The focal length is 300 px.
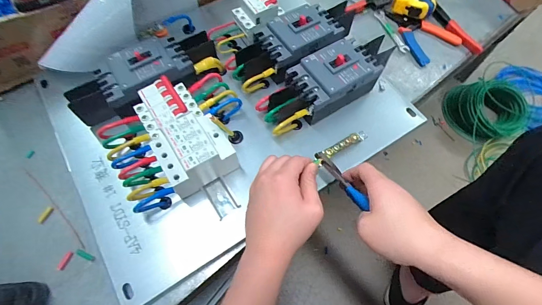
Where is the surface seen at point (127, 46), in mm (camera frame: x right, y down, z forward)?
(-211, -155, 438)

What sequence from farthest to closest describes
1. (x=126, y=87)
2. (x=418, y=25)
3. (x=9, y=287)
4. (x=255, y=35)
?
1. (x=418, y=25)
2. (x=255, y=35)
3. (x=126, y=87)
4. (x=9, y=287)

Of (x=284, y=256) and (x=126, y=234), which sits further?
(x=126, y=234)

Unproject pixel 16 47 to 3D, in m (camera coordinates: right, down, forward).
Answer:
(-0.409, -0.168, 0.477)

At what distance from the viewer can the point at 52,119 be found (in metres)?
0.464

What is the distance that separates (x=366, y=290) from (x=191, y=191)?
58.2 cm

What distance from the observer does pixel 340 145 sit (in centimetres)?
43.0

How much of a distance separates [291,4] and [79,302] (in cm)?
61.5

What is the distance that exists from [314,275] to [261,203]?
0.515 m

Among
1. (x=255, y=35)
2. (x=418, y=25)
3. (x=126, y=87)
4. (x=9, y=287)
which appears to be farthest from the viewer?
(x=418, y=25)

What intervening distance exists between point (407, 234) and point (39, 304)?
412mm

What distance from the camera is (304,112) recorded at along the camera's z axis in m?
0.437

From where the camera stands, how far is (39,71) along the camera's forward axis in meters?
0.519

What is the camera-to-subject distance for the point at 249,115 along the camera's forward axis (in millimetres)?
477

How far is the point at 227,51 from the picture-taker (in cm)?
52.6

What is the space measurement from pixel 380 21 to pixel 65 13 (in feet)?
1.831

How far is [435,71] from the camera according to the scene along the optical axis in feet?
1.780

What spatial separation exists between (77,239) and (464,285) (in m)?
0.440

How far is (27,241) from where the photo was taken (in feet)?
1.218

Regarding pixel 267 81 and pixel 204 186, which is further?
pixel 267 81

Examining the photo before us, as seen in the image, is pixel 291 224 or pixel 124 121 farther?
pixel 124 121

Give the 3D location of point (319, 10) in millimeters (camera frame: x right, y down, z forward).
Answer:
(84, -244, 511)

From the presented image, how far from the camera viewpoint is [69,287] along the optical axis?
351 millimetres
